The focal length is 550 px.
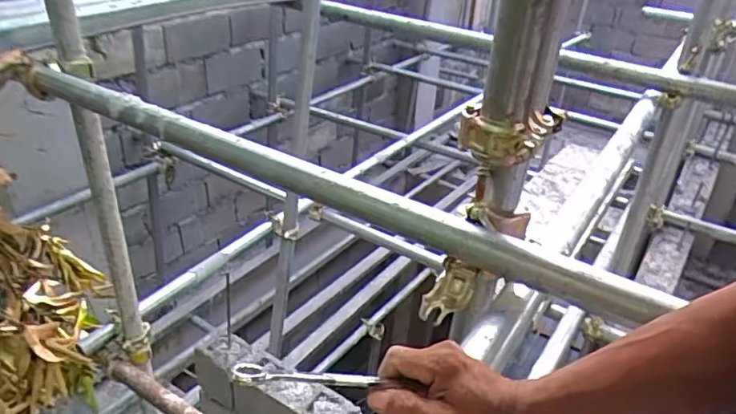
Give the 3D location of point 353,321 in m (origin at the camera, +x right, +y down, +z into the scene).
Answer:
(-0.078, 0.602, 2.871)

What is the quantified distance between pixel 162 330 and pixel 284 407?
1274 millimetres

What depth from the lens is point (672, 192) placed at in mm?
2350

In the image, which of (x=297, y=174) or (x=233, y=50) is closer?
(x=297, y=174)

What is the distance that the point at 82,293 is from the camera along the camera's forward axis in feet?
4.926

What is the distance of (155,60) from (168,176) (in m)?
0.522

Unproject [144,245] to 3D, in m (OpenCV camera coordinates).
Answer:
(-1.085, 0.189, 2.648)

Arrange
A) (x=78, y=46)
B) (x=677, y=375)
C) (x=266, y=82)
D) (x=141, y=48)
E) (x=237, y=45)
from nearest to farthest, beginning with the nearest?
(x=677, y=375) < (x=78, y=46) < (x=141, y=48) < (x=237, y=45) < (x=266, y=82)

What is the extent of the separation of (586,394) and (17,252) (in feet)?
4.832

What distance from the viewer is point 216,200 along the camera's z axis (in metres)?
2.774

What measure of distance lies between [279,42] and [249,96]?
0.296 metres

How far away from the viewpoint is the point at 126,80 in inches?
82.83

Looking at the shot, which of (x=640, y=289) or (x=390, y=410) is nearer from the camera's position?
(x=390, y=410)

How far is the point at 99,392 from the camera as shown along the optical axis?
2285mm

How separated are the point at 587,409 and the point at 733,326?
0.398ft

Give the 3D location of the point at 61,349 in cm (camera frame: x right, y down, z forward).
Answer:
(-62.4, 29.0, 110.9)

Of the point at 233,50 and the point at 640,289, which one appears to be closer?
the point at 640,289

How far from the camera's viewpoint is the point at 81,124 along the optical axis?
105.1 centimetres

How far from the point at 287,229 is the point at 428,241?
1149 mm

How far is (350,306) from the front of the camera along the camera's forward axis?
2943 millimetres

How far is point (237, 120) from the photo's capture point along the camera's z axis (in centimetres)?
271.3

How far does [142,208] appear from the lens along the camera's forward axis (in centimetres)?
248.5

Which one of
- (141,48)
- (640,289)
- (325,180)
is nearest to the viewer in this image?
(640,289)
